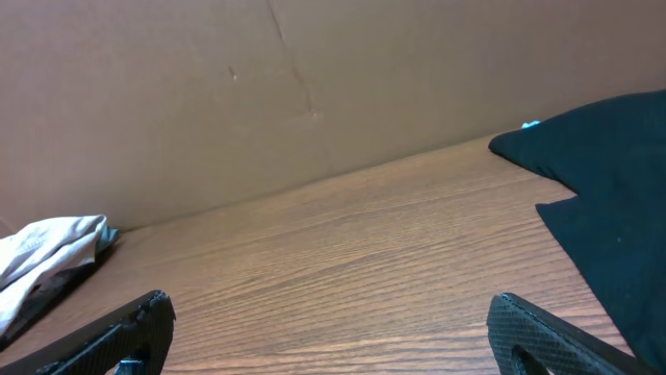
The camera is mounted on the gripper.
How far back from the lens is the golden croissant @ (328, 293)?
I can't answer that: there isn't a golden croissant in the photo.
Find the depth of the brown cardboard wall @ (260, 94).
~0.581 m
